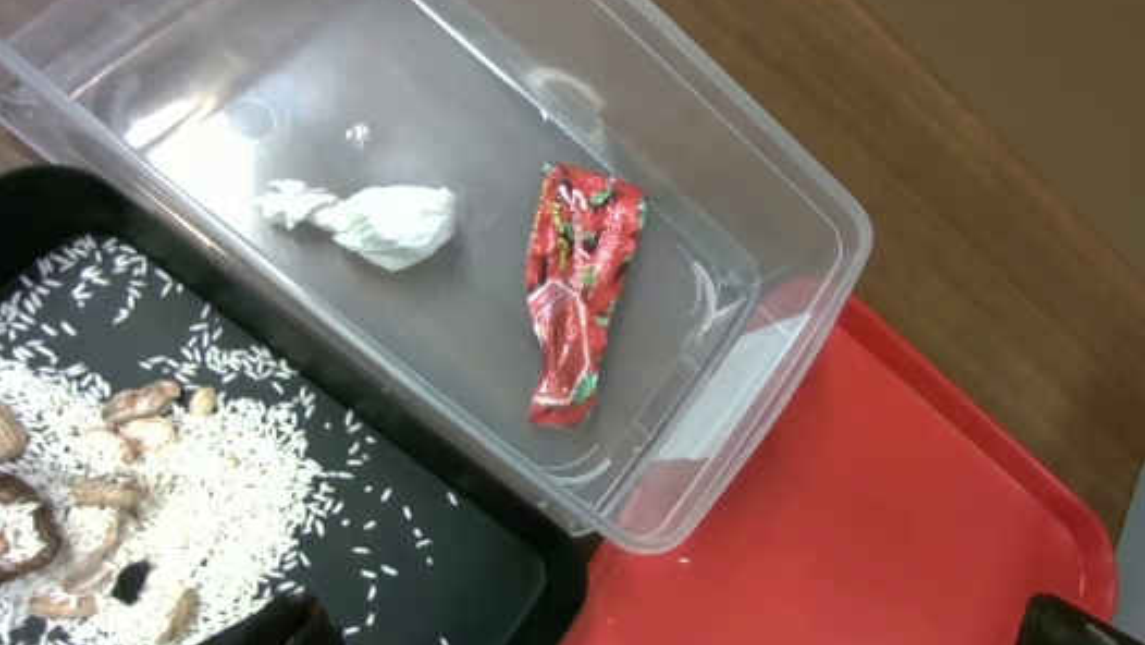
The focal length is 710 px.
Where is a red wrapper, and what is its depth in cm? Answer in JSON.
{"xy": [593, 205], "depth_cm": 36.4}
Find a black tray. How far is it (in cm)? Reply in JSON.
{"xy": [495, 598], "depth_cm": 31.9}
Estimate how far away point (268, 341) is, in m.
0.302
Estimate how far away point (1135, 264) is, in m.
0.542
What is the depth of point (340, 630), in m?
0.293
